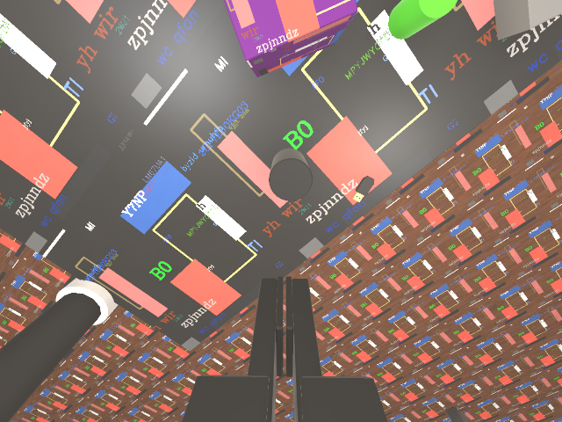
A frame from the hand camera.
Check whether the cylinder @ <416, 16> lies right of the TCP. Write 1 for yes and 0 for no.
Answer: 1
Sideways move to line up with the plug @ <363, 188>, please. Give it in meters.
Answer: right 0.116 meters
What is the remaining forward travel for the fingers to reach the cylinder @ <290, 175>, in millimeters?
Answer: 185 millimeters
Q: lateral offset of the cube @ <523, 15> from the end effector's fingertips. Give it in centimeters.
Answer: right 24.7 centimeters
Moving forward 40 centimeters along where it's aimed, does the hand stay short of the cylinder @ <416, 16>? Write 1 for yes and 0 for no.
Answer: 0
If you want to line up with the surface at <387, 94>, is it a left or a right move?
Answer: right
